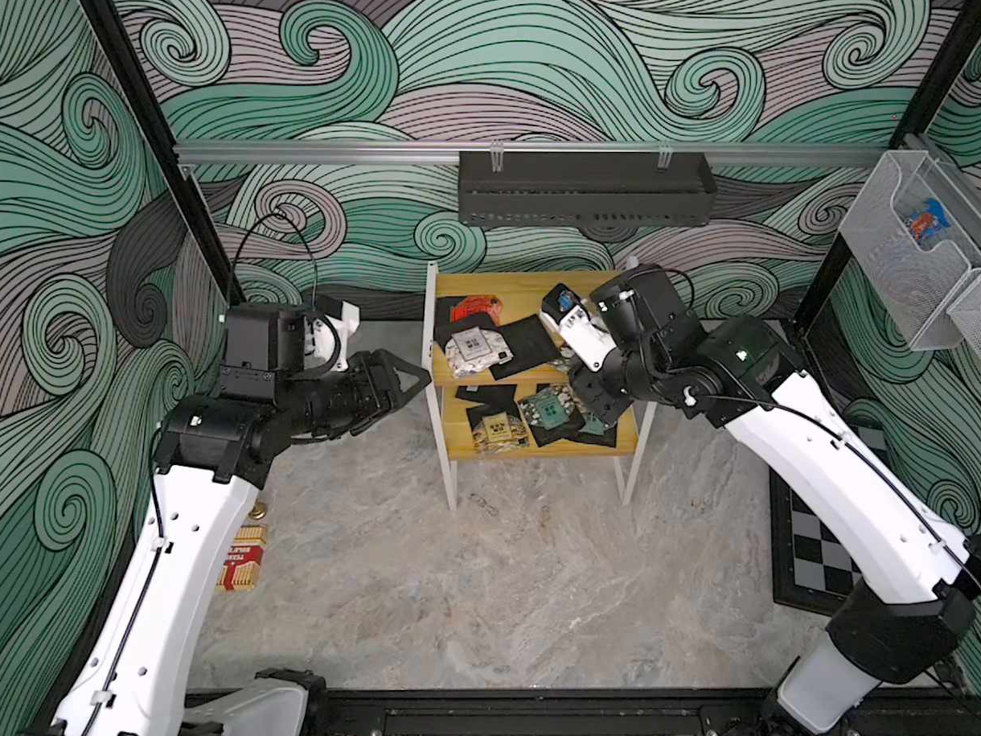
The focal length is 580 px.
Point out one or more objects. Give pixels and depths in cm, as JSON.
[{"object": "red gold card box", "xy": [242, 554], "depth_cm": 89.1}, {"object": "black barcode tea bag", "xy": [494, 403], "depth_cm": 90.1}, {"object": "black wire mesh basket", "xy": [505, 188], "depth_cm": 97.1}]
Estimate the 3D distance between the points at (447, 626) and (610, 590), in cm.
24.8
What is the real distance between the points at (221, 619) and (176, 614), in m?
0.53
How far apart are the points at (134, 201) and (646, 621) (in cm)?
100.3
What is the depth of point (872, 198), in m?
0.93
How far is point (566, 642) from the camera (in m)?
0.83
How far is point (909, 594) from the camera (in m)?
0.42
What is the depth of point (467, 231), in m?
1.13
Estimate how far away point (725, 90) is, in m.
0.92
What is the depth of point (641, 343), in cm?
51.4
